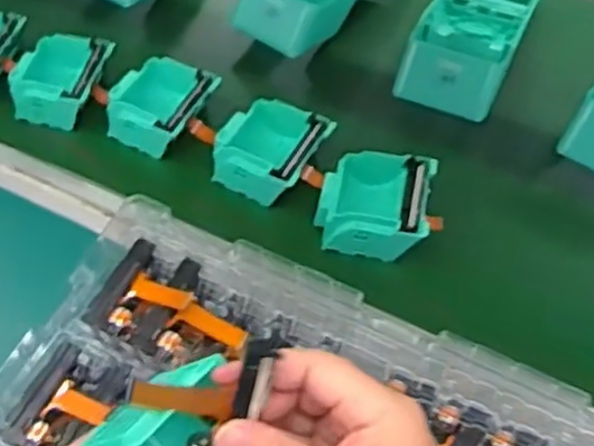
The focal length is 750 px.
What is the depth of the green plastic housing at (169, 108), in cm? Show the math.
Endpoints: (182, 62), (121, 144)
Real span ≈ 8.5 cm
Span in the image = √((182 - 121)² + (144 - 62)²) = 102 px
Distance = focal length · real span / span in the image = 750 · 8.5 / 102 = 62.5 cm
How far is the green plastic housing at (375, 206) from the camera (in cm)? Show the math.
Endpoints: (314, 217), (430, 218)
Real span ≈ 8.8 cm
Span in the image = √((430 - 314)² + (218 - 217)²) = 116 px
Distance = focal length · real span / span in the image = 750 · 8.8 / 116 = 56.9 cm
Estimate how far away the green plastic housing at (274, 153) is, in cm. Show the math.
Endpoints: (293, 106), (233, 192)
Real span ≈ 8.3 cm
Span in the image = √((293 - 233)² + (192 - 106)²) = 105 px
Distance = focal length · real span / span in the image = 750 · 8.3 / 105 = 59.3 cm
